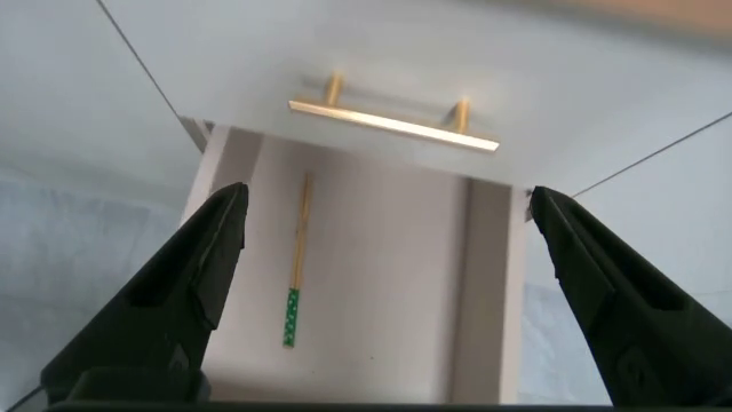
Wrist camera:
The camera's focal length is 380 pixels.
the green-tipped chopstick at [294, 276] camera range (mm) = 501
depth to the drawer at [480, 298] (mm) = 459
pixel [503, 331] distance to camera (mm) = 387
